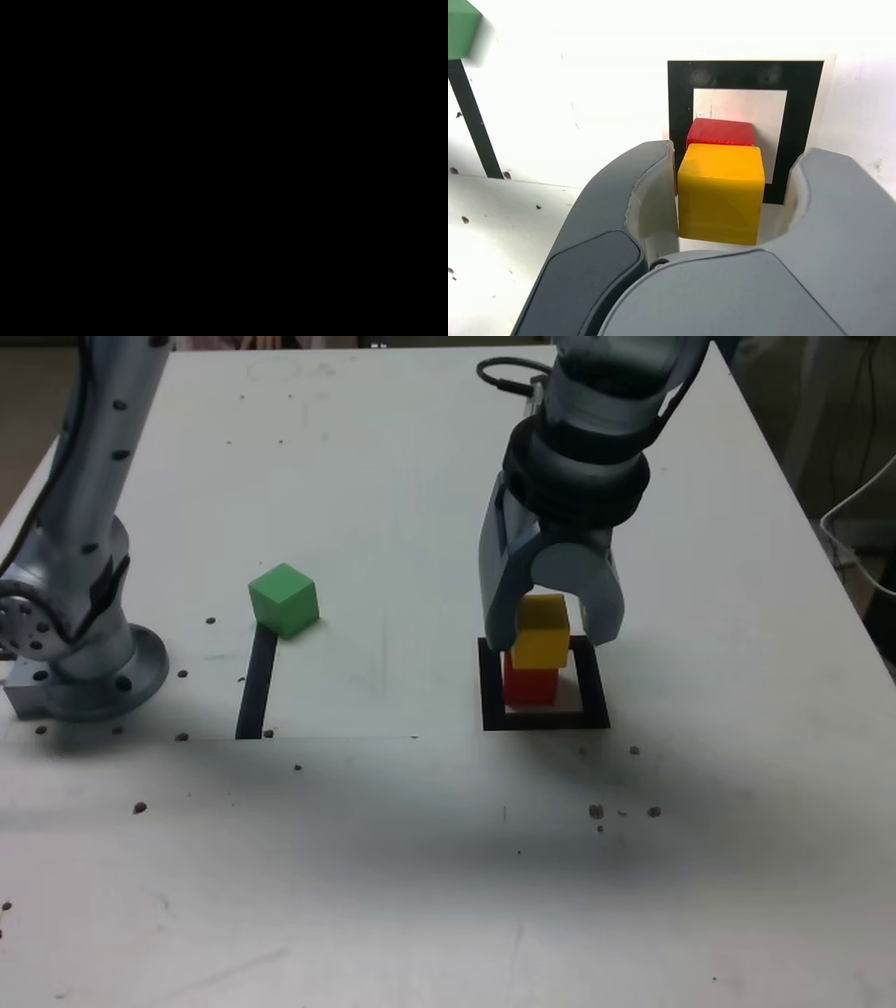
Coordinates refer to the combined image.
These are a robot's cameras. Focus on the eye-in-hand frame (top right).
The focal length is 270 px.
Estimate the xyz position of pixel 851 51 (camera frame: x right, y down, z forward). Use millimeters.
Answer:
(107, -69, 159)

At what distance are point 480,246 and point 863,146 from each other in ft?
1.320

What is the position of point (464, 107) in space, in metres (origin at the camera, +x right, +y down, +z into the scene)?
(-0.181, -0.054, 0.239)

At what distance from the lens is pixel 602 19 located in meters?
0.181

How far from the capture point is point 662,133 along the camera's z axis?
0.209 meters

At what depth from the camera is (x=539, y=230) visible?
29.1 centimetres

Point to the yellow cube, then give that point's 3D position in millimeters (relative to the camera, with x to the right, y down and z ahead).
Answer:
(720, 199), at (23, 14, 124)

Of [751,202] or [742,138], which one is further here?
[742,138]

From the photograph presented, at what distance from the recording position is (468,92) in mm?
231

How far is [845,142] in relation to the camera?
0.183 meters

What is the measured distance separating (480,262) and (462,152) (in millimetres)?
162

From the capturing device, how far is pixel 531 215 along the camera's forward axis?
28.3 cm

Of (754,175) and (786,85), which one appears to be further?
(786,85)

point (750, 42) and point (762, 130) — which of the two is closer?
point (750, 42)

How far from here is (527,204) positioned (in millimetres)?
277

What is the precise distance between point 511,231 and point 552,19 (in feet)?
0.751

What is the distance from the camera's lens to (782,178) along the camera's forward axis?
8.08 inches
